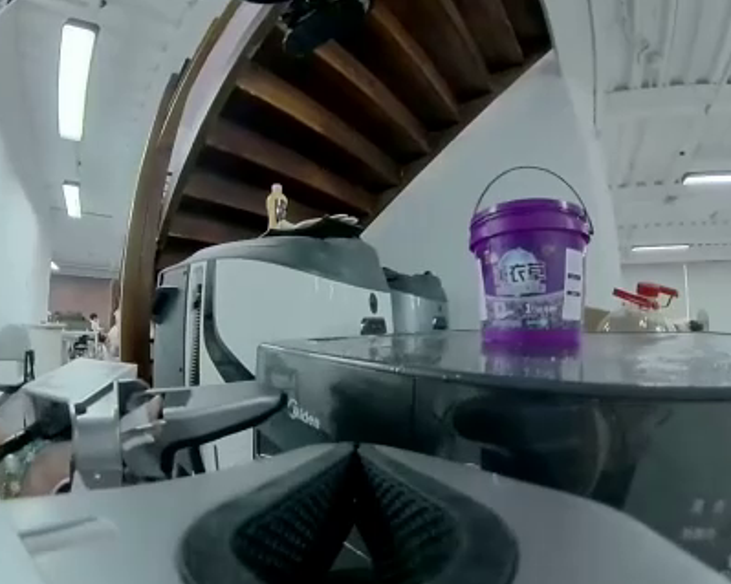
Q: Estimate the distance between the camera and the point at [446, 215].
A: About 1.66 metres
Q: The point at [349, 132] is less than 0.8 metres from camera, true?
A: No
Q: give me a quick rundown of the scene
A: The gripper is in front of a dark, glossy Midea appliance with a tub and a red-topped clear container on it. Behind it are white and grey machines under a wooden staircase. The room has white walls and strip lights on the ceiling.
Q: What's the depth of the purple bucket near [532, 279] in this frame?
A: About 0.29 metres
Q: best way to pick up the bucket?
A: Lift it by the thin wire handle arched over the top, keeping it upright.
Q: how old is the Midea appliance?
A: Can't tell its age from a photo.
